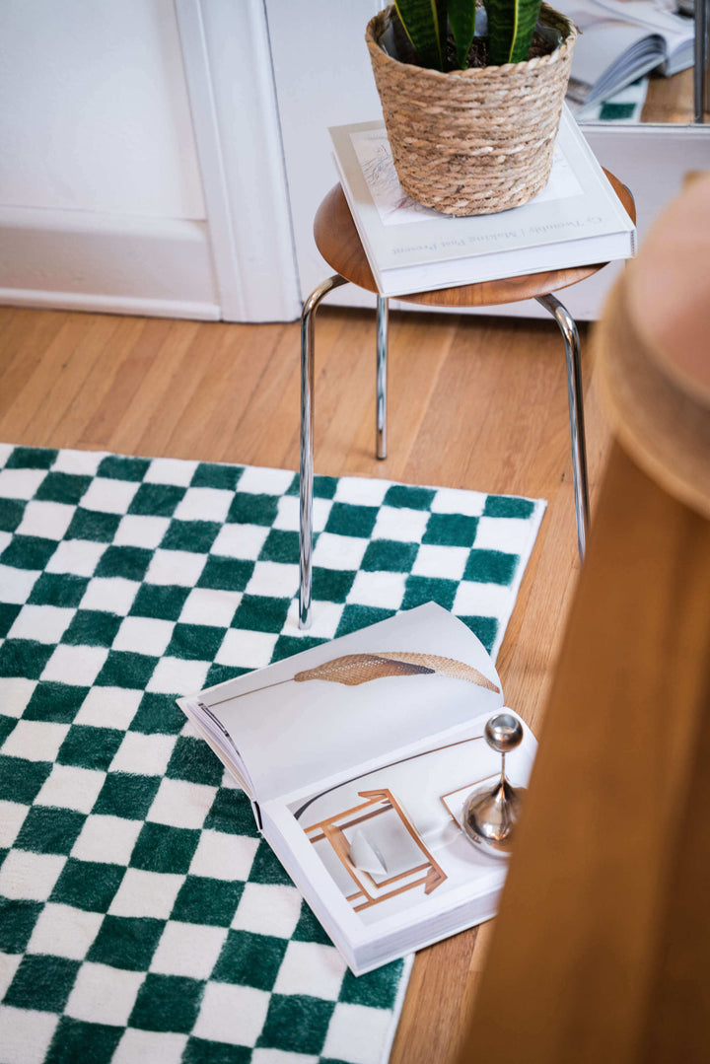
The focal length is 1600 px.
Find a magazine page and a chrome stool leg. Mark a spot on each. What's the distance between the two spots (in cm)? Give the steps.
Magazine page: at (355, 699), depth ≈ 172.1 cm
Chrome stool leg: at (308, 449), depth ≈ 175.3 cm
Difference across the image ≈ 27.6 cm
Depth difference = 175.3 - 172.1 = 3.2 cm
Straight-line distance = √(difference across the image² + depth difference²) = √(27.6² + 3.2²) = 27.8 cm
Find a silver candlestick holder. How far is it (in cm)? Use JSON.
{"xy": [498, 798], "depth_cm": 161.6}
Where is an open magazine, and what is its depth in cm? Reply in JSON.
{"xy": [373, 778], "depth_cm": 168.4}
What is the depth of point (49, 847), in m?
1.697
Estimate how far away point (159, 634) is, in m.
1.926
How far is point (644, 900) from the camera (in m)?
0.849
